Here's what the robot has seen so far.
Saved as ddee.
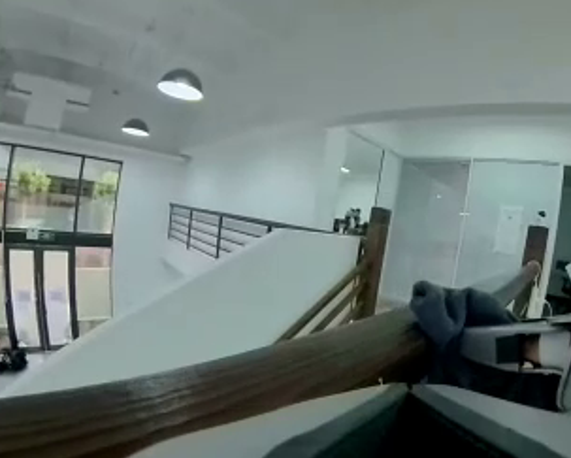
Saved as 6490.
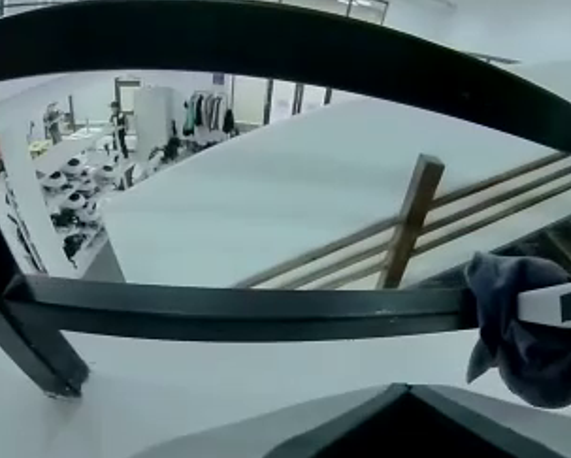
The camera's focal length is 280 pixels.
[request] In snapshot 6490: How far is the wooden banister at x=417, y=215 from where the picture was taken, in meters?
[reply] 1.68 metres
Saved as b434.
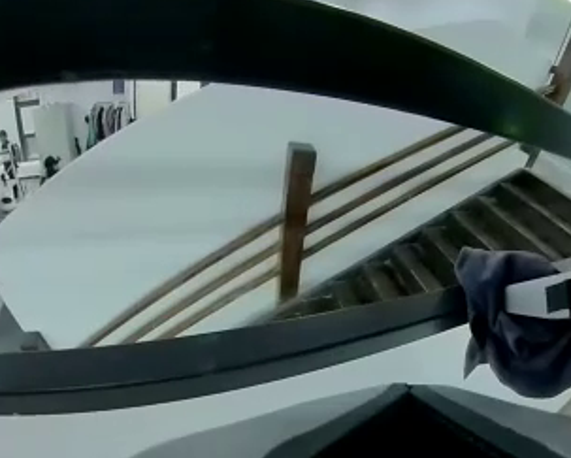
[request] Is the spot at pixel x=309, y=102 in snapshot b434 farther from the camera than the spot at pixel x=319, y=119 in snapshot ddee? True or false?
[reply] false
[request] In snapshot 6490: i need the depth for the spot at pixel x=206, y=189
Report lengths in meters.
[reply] 1.78 metres
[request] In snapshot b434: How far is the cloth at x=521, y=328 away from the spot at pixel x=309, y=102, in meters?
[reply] 1.48 metres
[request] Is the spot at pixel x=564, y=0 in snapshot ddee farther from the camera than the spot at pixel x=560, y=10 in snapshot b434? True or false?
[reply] false
